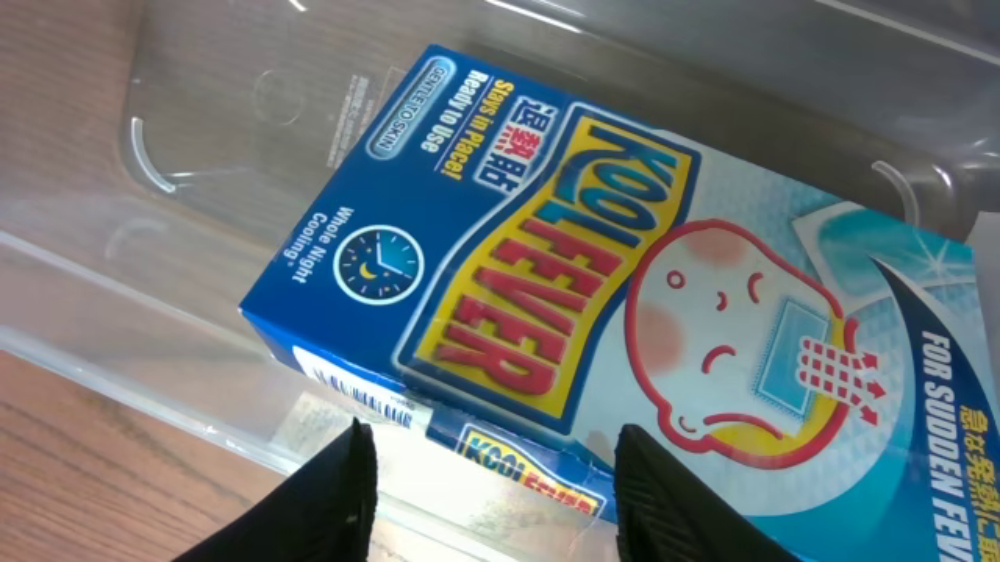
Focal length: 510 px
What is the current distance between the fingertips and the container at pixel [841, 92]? About 16.3 cm.
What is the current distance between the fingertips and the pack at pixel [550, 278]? About 5.3 cm.
